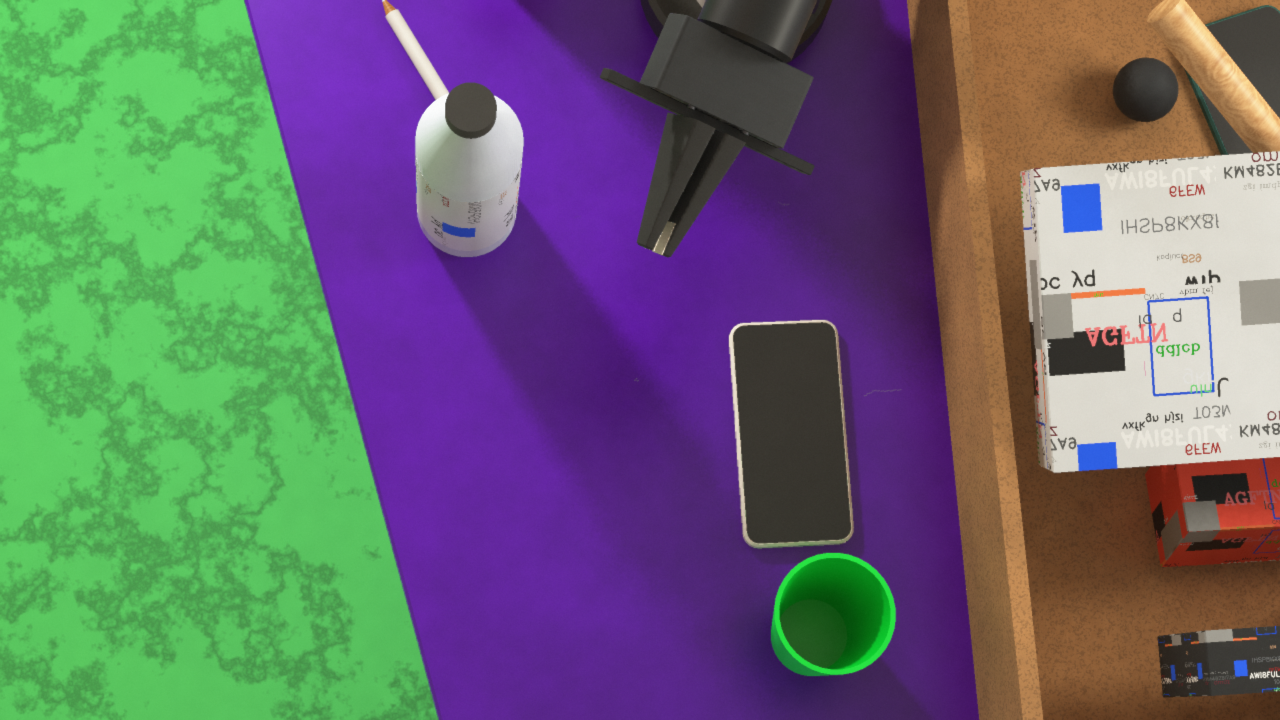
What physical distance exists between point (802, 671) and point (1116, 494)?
24.8 cm

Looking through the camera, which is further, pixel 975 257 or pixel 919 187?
pixel 919 187

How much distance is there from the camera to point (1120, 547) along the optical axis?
5.483ft

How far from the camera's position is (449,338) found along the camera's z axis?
5.487ft

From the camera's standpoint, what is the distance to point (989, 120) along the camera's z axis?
173.3cm

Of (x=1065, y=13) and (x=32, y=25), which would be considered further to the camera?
(x=32, y=25)

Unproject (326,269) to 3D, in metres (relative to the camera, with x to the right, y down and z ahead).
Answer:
(-0.203, -0.058, 1.677)

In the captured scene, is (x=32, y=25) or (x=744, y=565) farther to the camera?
(x=32, y=25)

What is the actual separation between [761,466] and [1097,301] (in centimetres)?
25.0

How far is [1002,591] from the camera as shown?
1558 mm

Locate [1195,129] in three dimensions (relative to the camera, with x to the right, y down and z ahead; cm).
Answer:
(37.3, -15.5, 174.2)

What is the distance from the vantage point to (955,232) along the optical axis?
1637 mm

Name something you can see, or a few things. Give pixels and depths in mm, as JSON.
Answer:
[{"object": "ball", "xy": [1145, 89], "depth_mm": 1702}, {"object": "bottle", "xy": [468, 170], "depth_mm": 1533}]

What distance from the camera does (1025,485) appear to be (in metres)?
1.676

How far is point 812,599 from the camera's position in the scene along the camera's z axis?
5.402ft

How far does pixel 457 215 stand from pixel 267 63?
202 millimetres

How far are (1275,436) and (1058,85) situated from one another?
1.043ft

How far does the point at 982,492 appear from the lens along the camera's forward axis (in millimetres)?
1598
